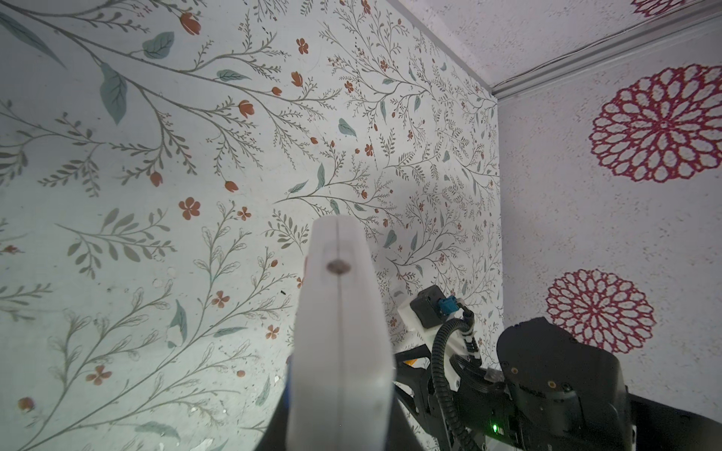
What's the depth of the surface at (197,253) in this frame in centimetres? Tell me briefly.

Somewhere near 21.8 cm.

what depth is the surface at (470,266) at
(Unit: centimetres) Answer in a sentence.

It's roughly 54.4 cm from the lens.

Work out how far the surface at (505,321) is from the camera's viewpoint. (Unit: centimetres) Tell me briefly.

Roughly 70.0 cm.

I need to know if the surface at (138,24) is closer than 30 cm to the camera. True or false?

true

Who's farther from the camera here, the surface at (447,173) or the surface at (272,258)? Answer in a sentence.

The surface at (447,173) is further away.

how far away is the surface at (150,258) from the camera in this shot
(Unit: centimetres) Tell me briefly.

Estimated at 19.8 cm.

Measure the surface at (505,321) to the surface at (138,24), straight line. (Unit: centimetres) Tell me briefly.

About 89.2 cm, straight-line.

